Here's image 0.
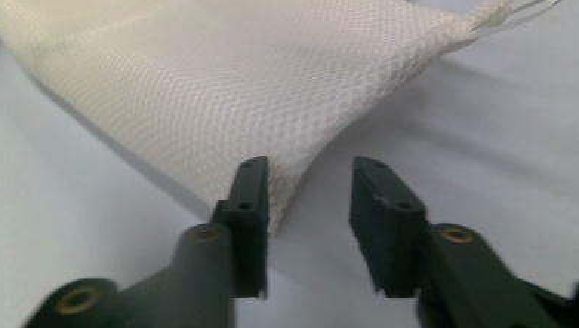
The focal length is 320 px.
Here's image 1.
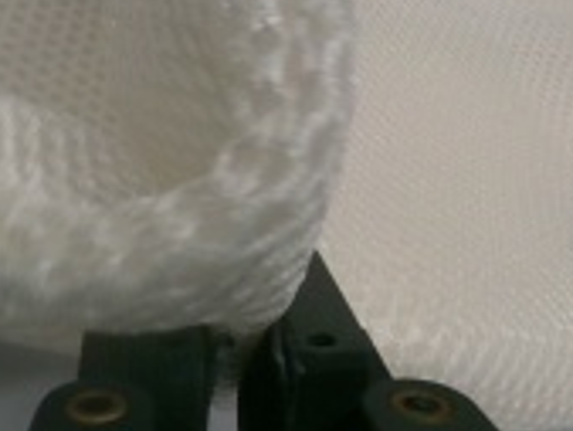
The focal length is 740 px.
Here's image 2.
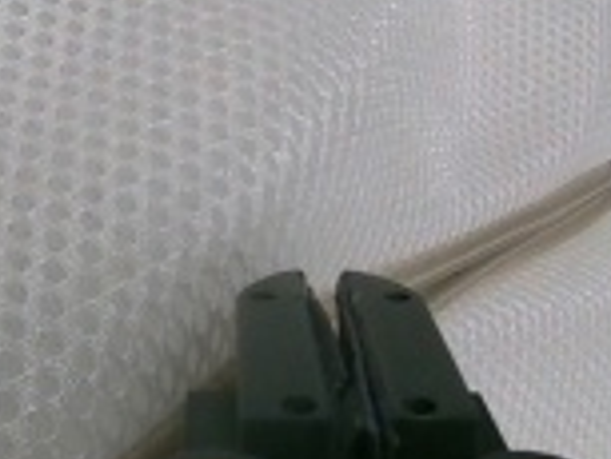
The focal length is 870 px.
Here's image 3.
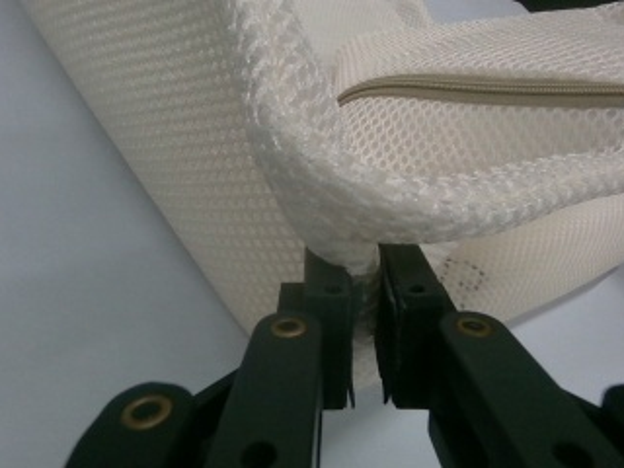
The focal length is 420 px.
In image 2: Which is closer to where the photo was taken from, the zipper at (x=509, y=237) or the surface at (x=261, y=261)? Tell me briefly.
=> The surface at (x=261, y=261), by the look of it.
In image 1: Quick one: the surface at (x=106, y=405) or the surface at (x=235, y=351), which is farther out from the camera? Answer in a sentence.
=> I'd go with the surface at (x=235, y=351).
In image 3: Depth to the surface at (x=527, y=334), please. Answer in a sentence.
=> It's 22 centimeters away.
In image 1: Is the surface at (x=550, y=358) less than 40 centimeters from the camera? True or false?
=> True.
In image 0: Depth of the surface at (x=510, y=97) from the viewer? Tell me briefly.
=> Around 17 centimeters.
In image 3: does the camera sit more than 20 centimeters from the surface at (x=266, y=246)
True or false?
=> False.
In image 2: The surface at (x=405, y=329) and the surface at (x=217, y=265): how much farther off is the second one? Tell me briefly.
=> 3 centimeters farther.
